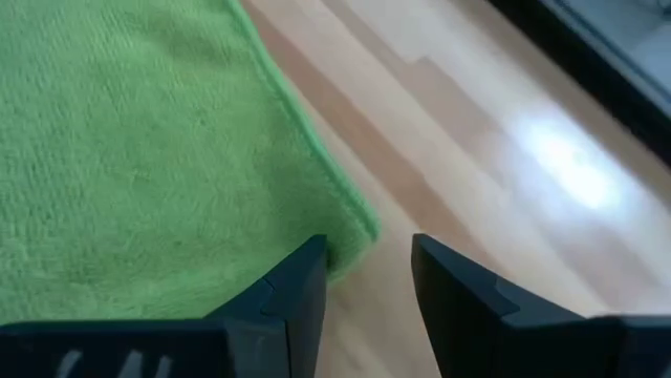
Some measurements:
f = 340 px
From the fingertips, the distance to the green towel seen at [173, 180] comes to 6.9 centimetres.
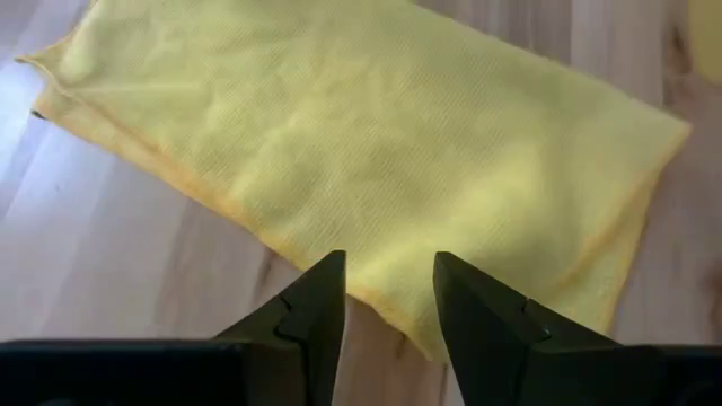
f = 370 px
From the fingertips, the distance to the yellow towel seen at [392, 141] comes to 7.0 centimetres.
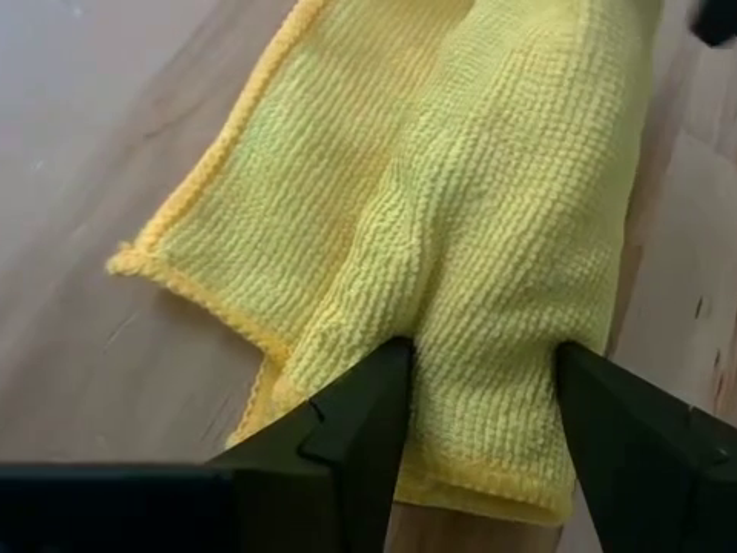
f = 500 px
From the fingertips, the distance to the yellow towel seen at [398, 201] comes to 4.1 centimetres.
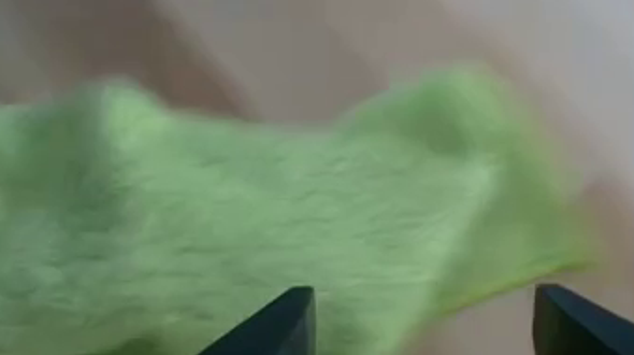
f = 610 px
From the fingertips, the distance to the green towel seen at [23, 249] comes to 12.2 centimetres.
